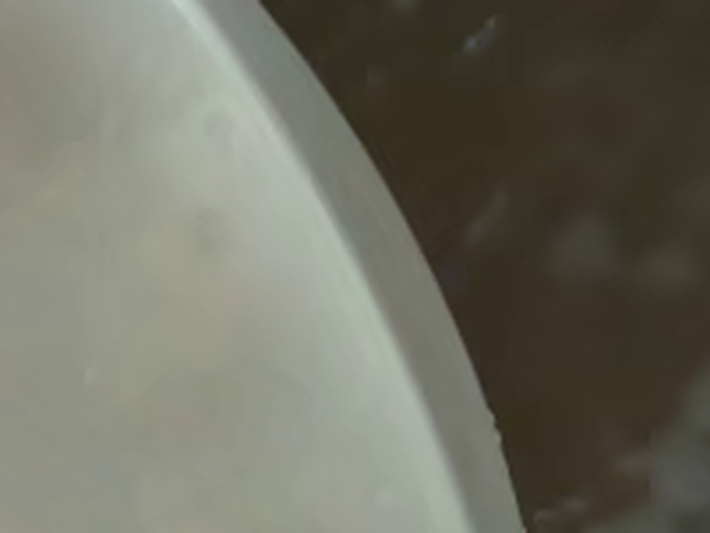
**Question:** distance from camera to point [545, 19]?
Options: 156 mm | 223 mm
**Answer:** 223 mm

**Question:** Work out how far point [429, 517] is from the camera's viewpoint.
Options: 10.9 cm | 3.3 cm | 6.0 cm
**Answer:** 10.9 cm

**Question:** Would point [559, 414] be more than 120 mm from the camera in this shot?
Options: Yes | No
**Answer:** Yes

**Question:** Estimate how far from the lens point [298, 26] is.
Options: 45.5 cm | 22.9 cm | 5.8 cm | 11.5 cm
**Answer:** 22.9 cm

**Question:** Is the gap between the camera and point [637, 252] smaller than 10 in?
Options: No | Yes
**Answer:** Yes

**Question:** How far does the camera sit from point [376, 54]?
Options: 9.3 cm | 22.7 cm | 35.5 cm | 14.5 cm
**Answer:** 22.7 cm

